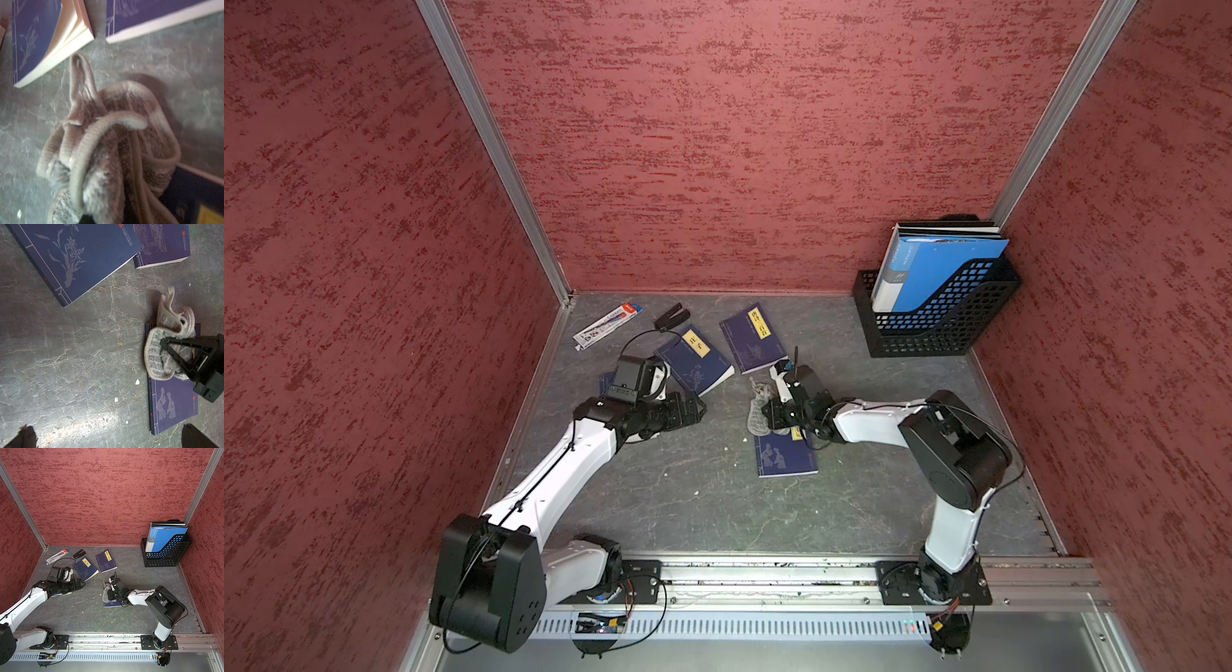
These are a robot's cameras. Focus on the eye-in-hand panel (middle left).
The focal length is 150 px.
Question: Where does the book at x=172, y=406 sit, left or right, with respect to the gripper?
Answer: The answer is right.

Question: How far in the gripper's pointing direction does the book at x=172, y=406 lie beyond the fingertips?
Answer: Looks like 14.7 cm.

